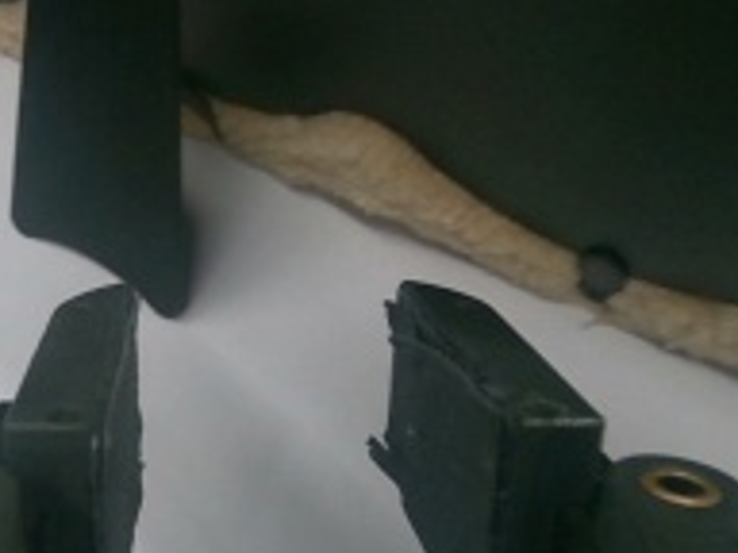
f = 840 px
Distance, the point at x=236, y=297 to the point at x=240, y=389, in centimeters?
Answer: 2.2 centimeters.
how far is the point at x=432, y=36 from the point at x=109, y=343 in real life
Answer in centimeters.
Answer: 9.0 centimeters.
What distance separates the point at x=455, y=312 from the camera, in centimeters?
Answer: 9.6 centimeters.
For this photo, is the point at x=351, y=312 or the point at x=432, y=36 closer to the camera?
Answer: The point at x=432, y=36.
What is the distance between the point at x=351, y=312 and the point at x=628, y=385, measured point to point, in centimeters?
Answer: 5.4 centimeters.
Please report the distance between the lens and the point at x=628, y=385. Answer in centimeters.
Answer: 17.0 centimeters.
